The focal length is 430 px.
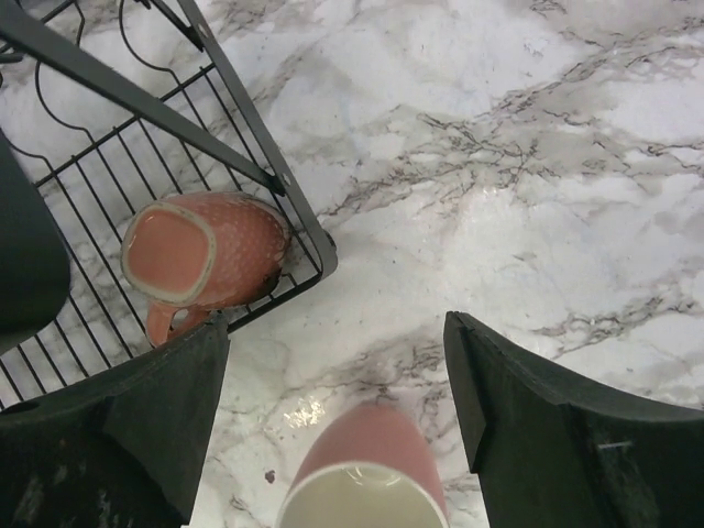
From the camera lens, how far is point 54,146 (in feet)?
1.02

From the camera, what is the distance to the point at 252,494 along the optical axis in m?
0.31

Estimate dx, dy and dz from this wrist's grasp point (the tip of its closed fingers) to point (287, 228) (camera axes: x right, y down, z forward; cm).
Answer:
(-3.8, -4.5, 13.0)

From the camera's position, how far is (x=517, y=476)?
0.09 metres

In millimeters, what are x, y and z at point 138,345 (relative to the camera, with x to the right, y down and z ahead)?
(-159, 58, 313)

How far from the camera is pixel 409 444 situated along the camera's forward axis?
0.23 m

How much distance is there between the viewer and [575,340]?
0.28 m

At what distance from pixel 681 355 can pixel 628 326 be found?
0.04 meters

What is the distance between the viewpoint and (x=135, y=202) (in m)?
0.31

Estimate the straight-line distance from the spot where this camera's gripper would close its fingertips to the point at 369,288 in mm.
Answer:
145

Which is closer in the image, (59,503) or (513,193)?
(59,503)

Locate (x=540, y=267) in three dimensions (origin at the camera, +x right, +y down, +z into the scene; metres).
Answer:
(0.121, 0.000, 0.281)

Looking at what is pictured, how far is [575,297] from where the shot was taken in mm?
280

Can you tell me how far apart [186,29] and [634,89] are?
300 millimetres

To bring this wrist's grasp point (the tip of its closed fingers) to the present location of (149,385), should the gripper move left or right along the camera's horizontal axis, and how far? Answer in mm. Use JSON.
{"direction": "left", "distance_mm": 39}

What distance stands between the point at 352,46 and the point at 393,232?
0.418 ft

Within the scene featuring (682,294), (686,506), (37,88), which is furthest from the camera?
(37,88)

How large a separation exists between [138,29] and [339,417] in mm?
303

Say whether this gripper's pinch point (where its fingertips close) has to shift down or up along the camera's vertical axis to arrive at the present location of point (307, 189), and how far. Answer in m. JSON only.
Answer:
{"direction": "up", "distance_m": 0.072}

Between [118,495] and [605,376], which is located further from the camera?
[605,376]

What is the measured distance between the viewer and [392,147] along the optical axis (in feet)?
0.94

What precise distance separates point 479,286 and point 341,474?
0.522 ft

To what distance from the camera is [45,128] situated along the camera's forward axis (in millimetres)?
312

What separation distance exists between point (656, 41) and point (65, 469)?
13.90 inches

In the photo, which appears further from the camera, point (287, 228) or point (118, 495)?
point (287, 228)

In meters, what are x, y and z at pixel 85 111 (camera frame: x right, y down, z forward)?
(-0.195, -0.112, 0.308)

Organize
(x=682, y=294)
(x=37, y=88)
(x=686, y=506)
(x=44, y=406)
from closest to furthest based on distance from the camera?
(x=686, y=506), (x=44, y=406), (x=682, y=294), (x=37, y=88)
